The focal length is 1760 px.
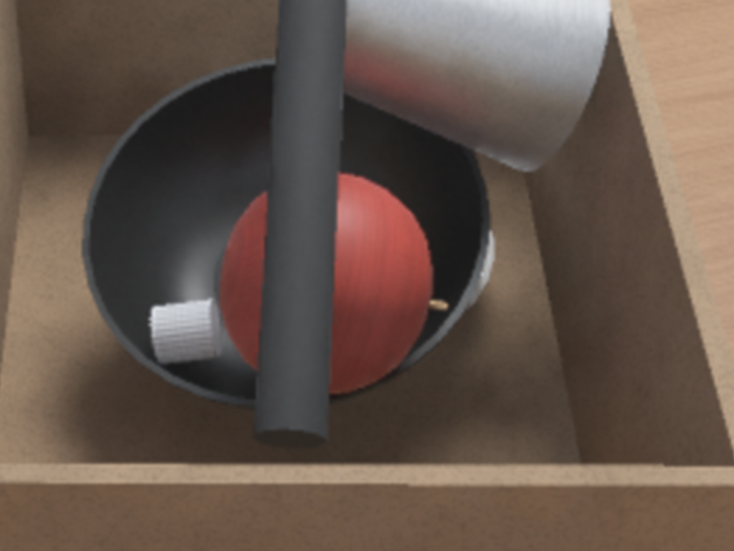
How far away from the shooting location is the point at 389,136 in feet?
2.537

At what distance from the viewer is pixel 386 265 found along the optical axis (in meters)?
0.648

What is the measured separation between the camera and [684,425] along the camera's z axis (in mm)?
591

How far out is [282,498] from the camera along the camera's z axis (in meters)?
0.521

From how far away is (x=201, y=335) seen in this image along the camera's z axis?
705 millimetres

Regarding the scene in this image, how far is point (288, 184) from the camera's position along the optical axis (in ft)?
2.038

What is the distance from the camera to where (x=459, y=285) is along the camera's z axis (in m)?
0.729

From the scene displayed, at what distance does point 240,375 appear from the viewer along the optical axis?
738mm

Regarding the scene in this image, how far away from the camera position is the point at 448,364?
0.790 meters
